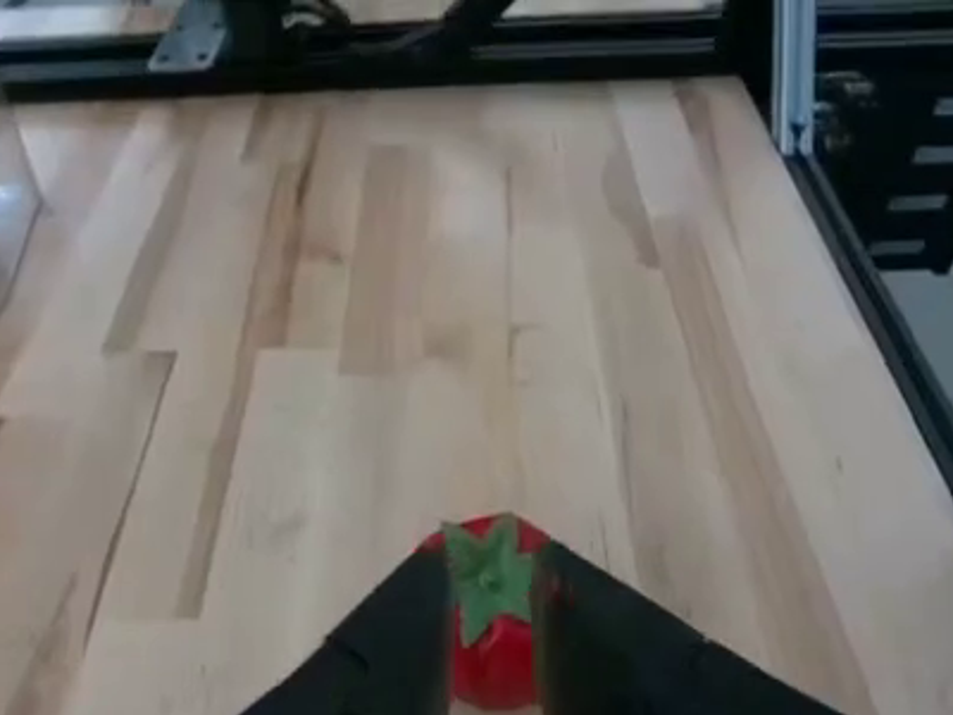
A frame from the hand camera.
Is the red toy tomato at (489, 546) less than 9 inches from where the fingers end? Answer: Yes.
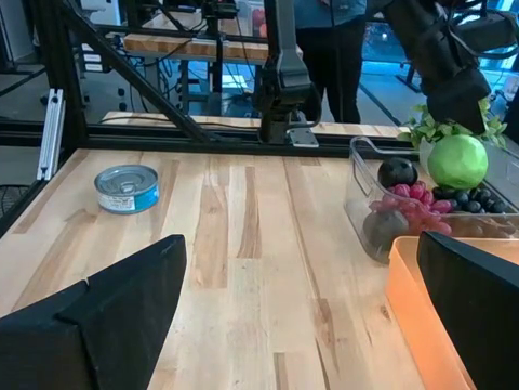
Is the can at (125, 183) less than 30 inches from where the fingers end? Answer: Yes.
